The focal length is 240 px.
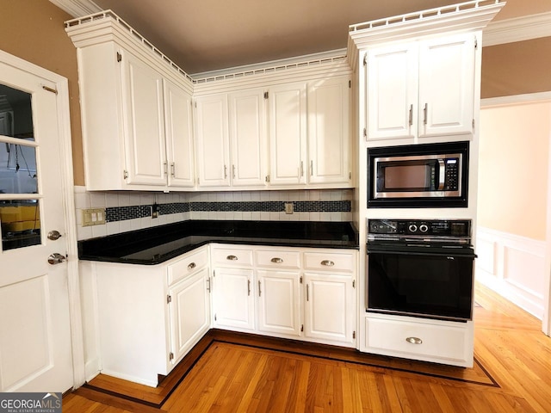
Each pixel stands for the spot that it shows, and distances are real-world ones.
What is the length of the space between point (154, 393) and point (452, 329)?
2.09m

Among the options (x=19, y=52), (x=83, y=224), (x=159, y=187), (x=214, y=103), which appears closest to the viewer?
(x=19, y=52)

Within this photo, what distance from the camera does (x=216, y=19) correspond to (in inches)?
73.7

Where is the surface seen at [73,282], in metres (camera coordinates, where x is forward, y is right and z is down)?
(1.61, -1.38, 0.52)

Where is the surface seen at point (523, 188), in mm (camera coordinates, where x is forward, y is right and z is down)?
(2723, 2876, -204)

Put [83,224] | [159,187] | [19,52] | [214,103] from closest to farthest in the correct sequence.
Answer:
[19,52] → [83,224] → [159,187] → [214,103]

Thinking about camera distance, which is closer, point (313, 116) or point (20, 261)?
point (20, 261)

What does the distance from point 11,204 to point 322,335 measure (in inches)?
87.9

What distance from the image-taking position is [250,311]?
2.09 m

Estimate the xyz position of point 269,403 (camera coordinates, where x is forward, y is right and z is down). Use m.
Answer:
(1.47, -0.03, 1.23)

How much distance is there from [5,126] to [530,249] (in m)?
4.52

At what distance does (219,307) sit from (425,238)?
71.3 inches

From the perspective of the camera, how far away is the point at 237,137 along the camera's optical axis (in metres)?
2.34

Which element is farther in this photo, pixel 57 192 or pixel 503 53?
pixel 503 53

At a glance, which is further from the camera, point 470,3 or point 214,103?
point 214,103

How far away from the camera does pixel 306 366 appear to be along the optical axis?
1.78 m

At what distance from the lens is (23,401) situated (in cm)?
134

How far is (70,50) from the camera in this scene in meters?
1.60

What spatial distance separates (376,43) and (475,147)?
99 centimetres

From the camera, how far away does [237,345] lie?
204cm

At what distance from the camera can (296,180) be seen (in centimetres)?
222

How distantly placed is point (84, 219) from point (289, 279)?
1599mm

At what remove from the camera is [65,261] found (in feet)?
5.13
